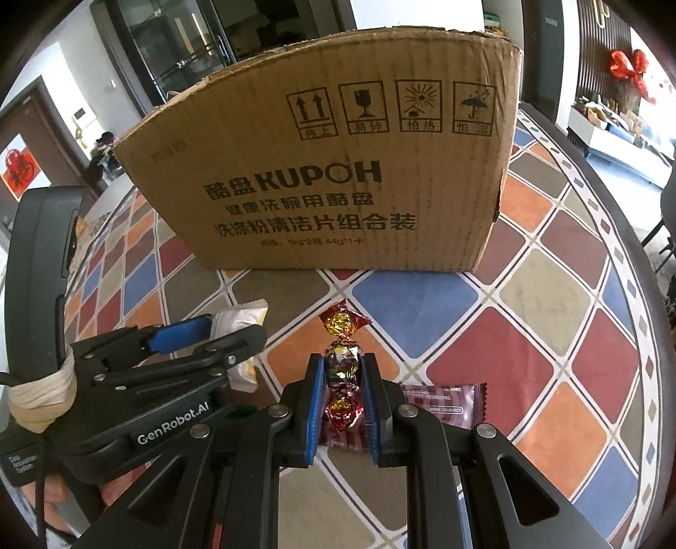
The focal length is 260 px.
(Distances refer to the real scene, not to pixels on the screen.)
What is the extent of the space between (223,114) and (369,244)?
110 mm

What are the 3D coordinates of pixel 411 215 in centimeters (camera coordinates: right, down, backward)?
(3.6, -3.9, -12.9)

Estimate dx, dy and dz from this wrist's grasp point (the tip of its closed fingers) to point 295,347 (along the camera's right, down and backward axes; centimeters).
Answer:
(-3.2, 0.2, -4.1)

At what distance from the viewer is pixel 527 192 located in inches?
7.84

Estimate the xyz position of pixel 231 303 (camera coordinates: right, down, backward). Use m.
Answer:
(-0.091, 0.011, -0.202)

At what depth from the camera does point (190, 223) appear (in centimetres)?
16.2

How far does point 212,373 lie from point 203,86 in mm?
124

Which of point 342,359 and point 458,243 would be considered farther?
point 458,243

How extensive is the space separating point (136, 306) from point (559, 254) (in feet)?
1.406

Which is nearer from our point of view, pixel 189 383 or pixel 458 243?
pixel 189 383

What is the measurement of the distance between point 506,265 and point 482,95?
13.5cm

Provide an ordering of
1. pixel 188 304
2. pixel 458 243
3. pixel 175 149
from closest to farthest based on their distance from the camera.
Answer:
1. pixel 175 149
2. pixel 458 243
3. pixel 188 304

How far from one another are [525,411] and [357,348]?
0.369 ft

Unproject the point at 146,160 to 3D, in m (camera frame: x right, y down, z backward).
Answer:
(-0.118, -0.079, -0.109)

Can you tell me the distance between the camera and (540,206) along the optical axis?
0.615 feet

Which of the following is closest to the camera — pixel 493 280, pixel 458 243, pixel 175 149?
pixel 175 149

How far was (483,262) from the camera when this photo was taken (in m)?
0.172

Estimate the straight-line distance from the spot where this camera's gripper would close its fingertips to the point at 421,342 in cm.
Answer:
5.4

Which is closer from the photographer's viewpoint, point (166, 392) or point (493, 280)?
point (166, 392)

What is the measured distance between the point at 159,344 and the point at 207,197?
3.83 inches

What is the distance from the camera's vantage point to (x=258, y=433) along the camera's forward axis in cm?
6.4

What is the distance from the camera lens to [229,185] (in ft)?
0.417

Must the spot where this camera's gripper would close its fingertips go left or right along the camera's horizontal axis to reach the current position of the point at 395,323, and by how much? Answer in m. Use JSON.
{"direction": "right", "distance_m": 0.033}

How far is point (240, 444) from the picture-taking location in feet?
0.192

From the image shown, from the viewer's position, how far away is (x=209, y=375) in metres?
0.094

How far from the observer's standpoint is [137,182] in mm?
126

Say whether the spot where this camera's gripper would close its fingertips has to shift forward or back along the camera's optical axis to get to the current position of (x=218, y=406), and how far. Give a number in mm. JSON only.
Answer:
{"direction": "back", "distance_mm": 39}
